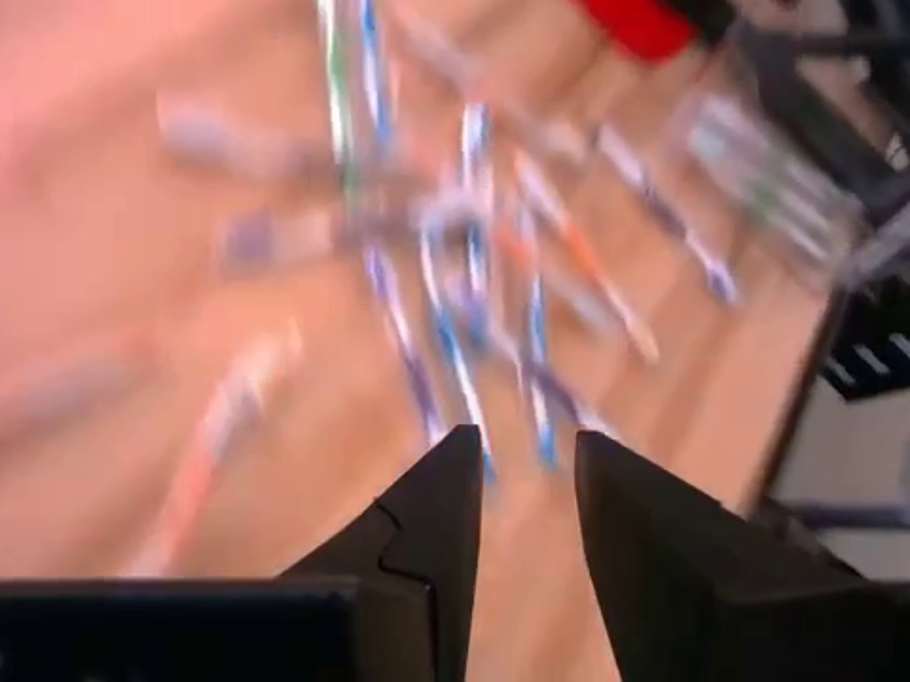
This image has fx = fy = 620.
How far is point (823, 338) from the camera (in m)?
0.555
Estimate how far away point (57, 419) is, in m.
0.292
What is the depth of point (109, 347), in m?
0.310
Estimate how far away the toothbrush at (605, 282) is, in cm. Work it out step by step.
True size ≈ 18.5 cm
Edge pixels: (516, 158), (659, 357)
Size in pixels = sqrt((659 - 516)^2 + (357 - 158)^2) = 245 px
Distance = focal length * true size / size in pixels = 620 * 18.5 / 245 = 46.8 cm
